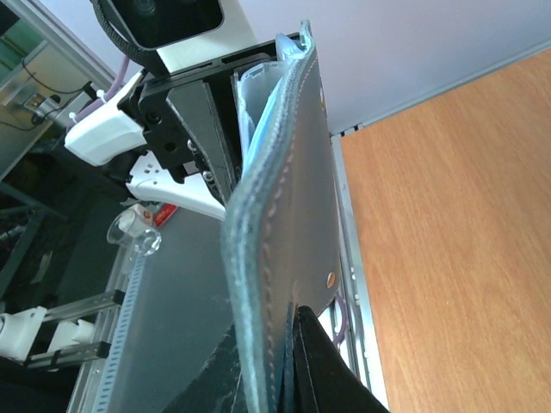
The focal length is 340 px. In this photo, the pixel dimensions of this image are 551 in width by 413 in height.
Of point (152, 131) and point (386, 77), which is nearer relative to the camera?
point (152, 131)

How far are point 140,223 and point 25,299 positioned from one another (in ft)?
9.533

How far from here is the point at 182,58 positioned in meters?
0.173

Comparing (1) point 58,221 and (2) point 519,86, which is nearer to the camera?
(2) point 519,86

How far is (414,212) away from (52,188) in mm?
4002

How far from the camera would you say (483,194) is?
46.3 centimetres

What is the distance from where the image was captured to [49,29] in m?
0.568

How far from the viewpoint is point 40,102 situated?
0.737 m

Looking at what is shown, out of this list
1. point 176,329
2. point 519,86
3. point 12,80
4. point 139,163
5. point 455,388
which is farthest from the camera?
point 12,80

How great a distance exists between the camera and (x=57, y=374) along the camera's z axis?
30.86 inches

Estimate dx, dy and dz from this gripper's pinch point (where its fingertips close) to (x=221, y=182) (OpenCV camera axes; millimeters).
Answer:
(-21, -42, 39)

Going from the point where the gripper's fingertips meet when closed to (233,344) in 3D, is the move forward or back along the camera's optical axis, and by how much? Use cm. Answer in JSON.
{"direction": "back", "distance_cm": 2.8}

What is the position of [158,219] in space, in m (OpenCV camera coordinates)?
(-0.290, 0.040, 0.858)

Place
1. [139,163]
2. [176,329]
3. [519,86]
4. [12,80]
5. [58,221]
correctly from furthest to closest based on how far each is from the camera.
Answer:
[58,221], [12,80], [176,329], [519,86], [139,163]

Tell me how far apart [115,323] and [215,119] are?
0.730 m

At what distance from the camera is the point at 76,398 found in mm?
667

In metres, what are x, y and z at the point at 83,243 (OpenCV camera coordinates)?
(-1.683, 0.346, 2.978)

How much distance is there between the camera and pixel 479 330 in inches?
14.94

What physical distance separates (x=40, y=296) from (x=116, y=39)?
3.411 m

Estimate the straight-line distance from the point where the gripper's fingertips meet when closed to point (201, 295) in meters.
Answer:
0.579

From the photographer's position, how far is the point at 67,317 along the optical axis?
818mm

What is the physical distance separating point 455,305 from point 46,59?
2.830 ft

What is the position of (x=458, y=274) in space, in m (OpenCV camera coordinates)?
(0.234, 0.088, 0.424)

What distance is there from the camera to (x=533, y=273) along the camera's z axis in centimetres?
38.2

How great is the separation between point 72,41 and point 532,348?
797mm

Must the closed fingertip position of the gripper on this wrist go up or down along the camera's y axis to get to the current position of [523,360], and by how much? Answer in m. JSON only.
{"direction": "down", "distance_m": 0.128}

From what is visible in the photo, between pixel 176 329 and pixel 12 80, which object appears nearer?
pixel 176 329
